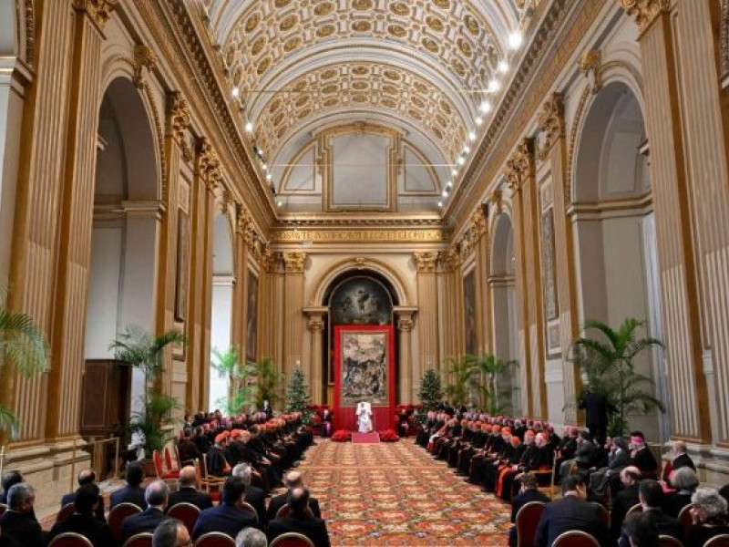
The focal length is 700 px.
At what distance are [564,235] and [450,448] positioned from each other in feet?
16.6

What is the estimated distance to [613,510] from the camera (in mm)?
5207

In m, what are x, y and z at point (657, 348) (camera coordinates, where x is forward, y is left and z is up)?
(11.73, -4.88, -1.25)

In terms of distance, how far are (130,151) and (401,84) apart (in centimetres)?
1371

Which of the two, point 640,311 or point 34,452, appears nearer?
point 34,452

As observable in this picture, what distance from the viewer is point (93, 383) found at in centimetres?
1055

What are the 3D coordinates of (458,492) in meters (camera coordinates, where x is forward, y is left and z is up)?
(10.65, -1.43, -3.32)

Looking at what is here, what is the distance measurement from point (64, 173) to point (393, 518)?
5.65m

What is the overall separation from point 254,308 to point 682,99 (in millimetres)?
17617

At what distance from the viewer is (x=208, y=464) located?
9.62 metres

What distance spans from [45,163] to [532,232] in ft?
33.2

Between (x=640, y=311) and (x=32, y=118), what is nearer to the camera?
(x=32, y=118)

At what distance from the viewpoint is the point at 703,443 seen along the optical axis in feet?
25.6

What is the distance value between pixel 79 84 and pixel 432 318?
19735 millimetres

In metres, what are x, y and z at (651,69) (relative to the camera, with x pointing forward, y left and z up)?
(9.05, -3.69, 2.62)

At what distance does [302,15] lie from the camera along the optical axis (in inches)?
777

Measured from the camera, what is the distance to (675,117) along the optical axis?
28.2ft

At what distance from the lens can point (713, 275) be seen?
759 centimetres

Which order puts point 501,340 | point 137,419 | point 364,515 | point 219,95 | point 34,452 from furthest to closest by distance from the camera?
point 501,340
point 219,95
point 137,419
point 364,515
point 34,452

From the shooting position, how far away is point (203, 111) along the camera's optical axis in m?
15.6

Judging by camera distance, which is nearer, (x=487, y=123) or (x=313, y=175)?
(x=487, y=123)

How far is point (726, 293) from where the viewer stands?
734 centimetres

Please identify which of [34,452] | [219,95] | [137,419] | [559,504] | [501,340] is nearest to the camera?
[559,504]
